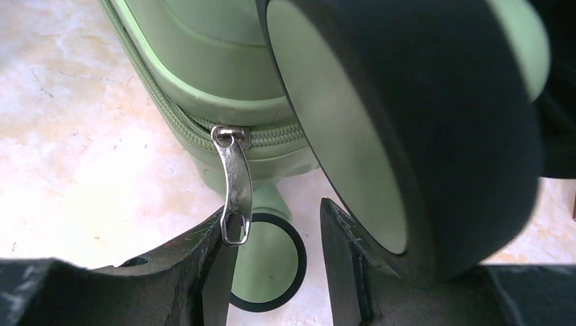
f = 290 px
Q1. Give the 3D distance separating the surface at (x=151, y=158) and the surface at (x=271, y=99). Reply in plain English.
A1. Somewhere around 15.5 centimetres.

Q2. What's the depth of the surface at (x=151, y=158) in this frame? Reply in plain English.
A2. 22.6 centimetres.

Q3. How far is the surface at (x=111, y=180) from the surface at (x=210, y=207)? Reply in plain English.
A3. Approximately 7.4 centimetres.

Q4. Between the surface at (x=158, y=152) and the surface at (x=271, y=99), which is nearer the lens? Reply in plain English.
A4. the surface at (x=271, y=99)

